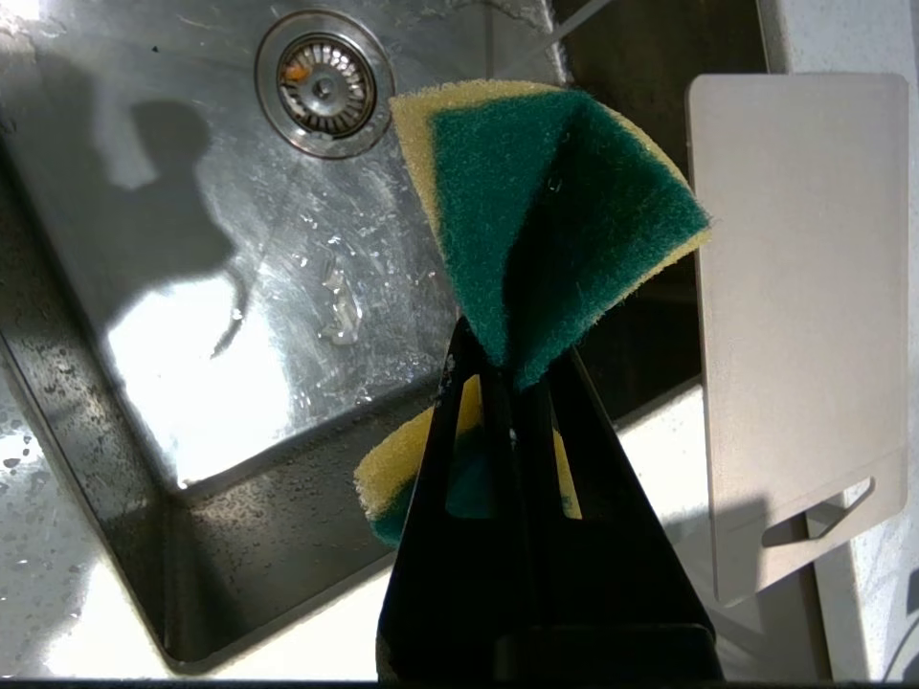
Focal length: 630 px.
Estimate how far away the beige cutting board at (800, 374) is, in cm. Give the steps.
Physical size ≈ 37.7 cm
Edge pixels: (798, 76), (802, 565)
Size in the image = √((802 − 798)² + (565 − 76)²) = 489 px
Distance = focal length × physical size ÷ size in the image = 630 × 37.7 ÷ 489 = 48.6 cm
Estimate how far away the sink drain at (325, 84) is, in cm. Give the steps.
Physical size ≈ 11.3 cm
Edge pixels: (257, 84), (392, 84)
Size in the image = 392 − 257 = 135 px
Distance = focal length × physical size ÷ size in the image = 630 × 11.3 ÷ 135 = 52.7 cm
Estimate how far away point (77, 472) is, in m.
0.276
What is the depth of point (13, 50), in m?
0.413
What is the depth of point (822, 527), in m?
0.521
